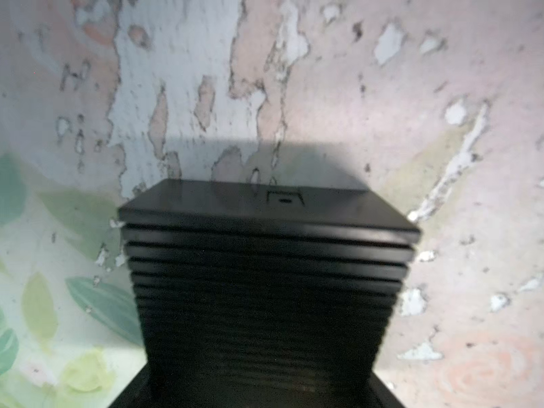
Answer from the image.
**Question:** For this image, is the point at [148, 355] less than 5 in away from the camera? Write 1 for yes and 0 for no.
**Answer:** 1

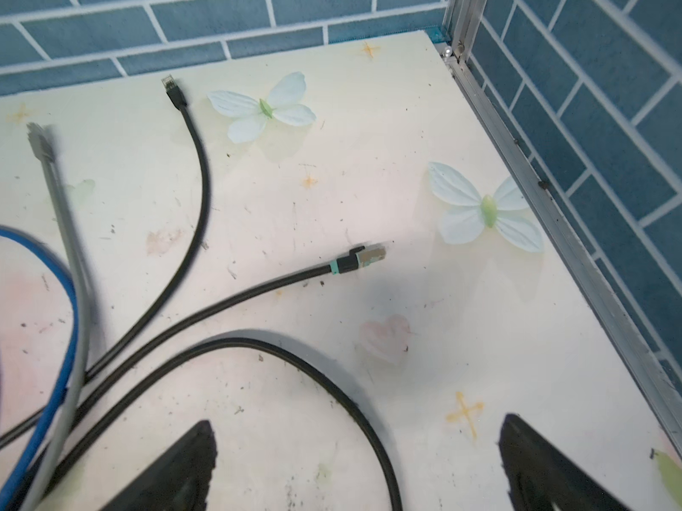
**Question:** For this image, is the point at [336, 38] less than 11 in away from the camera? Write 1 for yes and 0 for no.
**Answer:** 0

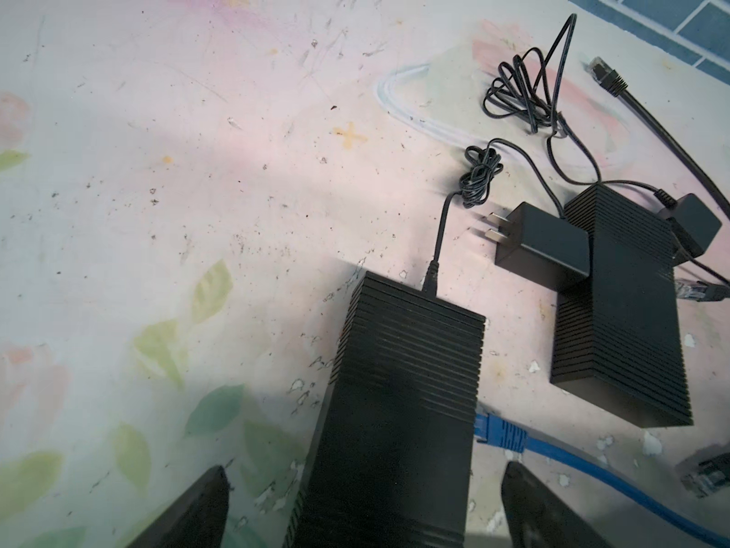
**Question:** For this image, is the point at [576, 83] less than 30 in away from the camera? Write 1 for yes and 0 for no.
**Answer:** 1

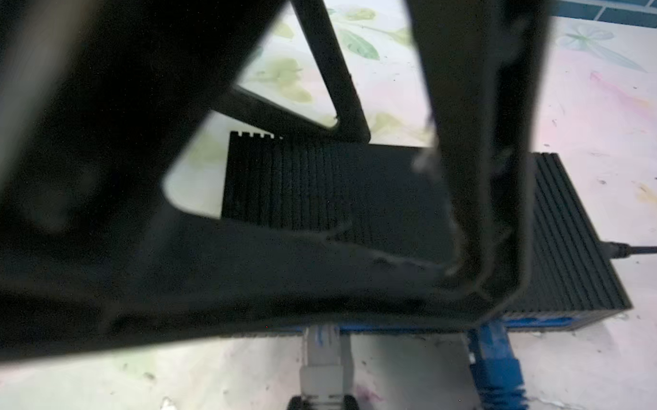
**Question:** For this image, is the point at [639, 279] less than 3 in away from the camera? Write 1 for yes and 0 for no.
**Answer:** 0

